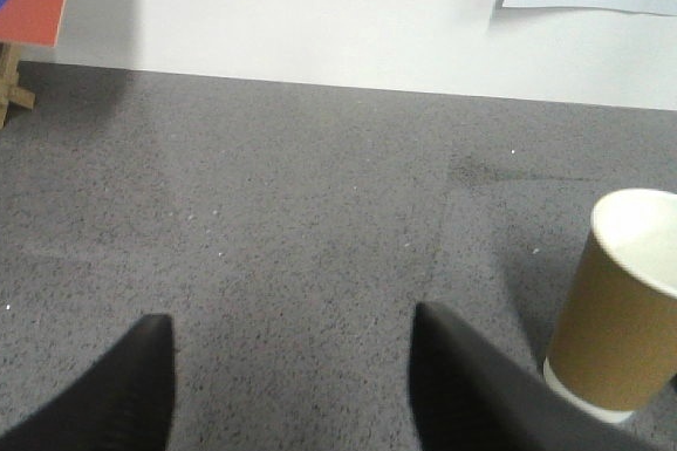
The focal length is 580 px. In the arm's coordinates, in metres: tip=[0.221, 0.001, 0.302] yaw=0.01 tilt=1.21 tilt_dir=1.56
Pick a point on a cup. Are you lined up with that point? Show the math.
Cup: at (610, 360)
Spot straight below the gripper: below the image
Error right in the image ≈ 0.194 m
Error up in the image ≈ 0.109 m
Image right, in the arm's axes = (cos(yaw), sin(yaw)) = (cos(0.01), sin(0.01)) = (1.000, 0.010)
Image up, in the arm's axes = (-sin(yaw), cos(yaw)) = (-0.010, 1.000)
Move = error right × image right + error up × image up = 0.194 × (1.000, 0.010) + 0.109 × (-0.010, 1.000) = (0.193, 0.111) m
Target = tip + move = (0.221, 0.001) + (0.193, 0.111) = (0.414, 0.112) m
Distance to move = √(0.193² + 0.111²) = 0.223 m
Lined up (within 0.02 m)? 0.223 ≥ 0.02, so no
